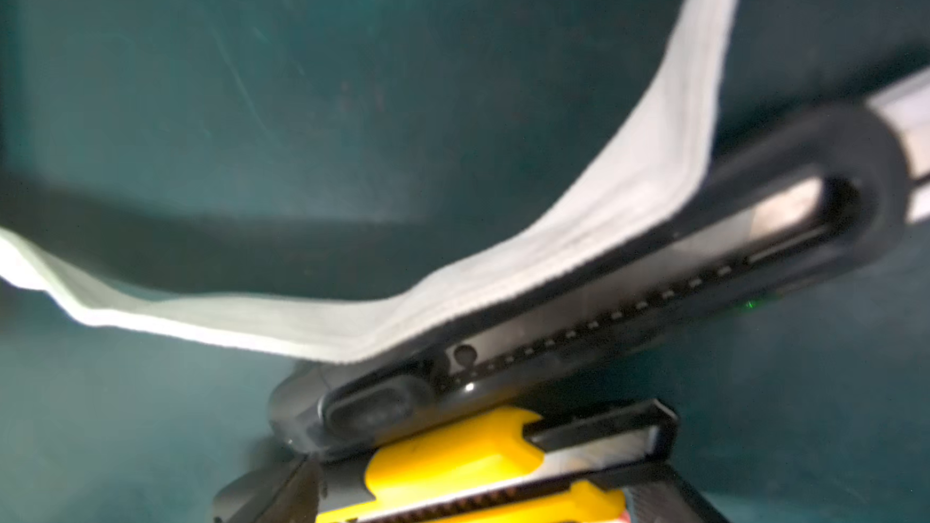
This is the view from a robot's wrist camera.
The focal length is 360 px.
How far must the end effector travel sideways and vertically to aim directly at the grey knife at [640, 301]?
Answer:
Right by 3.1 cm and up by 5.1 cm
